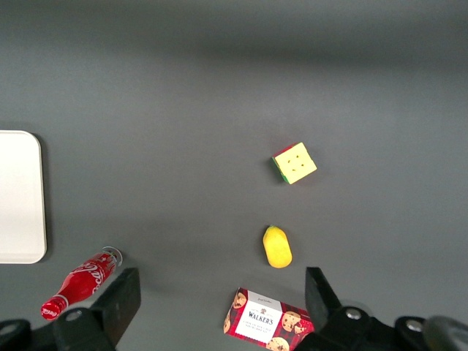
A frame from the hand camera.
What's the camera depth reading for the bottle? Answer in a sentence.
The bottle appears at a camera distance of 45.4 cm.

The gripper needs to line up with the bottle; what side-to-side move does that take? Answer in a sentence.
Measured sideways from the fingers, the position of the bottle is 24.4 cm to the left.

Tell me whether the bottle is above or below the gripper axis in the wrist view, and how far. Answer in a sentence.
To bring the jaws onto the bottle vertically in the wrist view, the gripper should travel 15.9 cm down.

